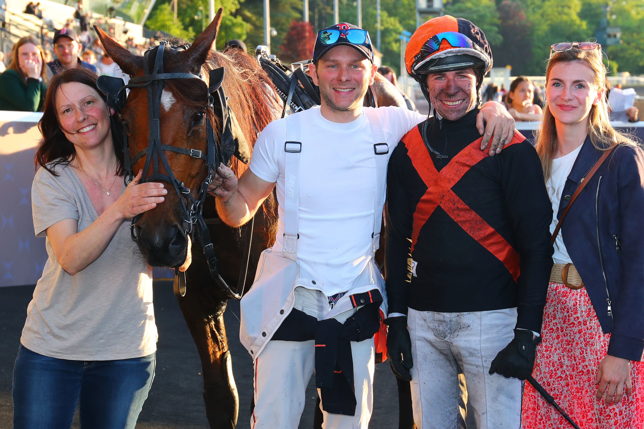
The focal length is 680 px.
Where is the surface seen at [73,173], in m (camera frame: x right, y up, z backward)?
(-0.93, 0.15, -2.54)

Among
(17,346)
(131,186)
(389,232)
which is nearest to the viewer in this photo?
(131,186)

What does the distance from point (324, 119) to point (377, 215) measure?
44 centimetres

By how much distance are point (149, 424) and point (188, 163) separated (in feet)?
8.49

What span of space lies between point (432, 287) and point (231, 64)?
1556 millimetres

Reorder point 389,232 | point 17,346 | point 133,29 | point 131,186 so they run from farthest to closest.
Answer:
point 133,29 → point 17,346 → point 389,232 → point 131,186

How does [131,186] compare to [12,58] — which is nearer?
[131,186]

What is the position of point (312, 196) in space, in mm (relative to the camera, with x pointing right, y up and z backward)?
(-36, 71, -2660)

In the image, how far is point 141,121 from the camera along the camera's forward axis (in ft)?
8.17

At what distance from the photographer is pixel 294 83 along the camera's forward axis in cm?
393

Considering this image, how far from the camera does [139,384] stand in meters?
2.60

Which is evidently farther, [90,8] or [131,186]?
[90,8]

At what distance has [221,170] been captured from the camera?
8.72 feet

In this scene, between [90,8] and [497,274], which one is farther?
[90,8]

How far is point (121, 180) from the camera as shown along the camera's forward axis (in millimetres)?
2635

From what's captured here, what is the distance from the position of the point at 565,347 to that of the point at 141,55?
2.06 metres

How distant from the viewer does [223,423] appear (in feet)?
12.1

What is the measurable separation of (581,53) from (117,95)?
71.4 inches

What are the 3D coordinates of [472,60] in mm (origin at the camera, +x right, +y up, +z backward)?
(570, 584, -2574)

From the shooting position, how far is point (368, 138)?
274cm

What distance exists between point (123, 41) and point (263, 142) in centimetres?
2248

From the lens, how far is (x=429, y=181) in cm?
259

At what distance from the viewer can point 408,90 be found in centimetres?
3715
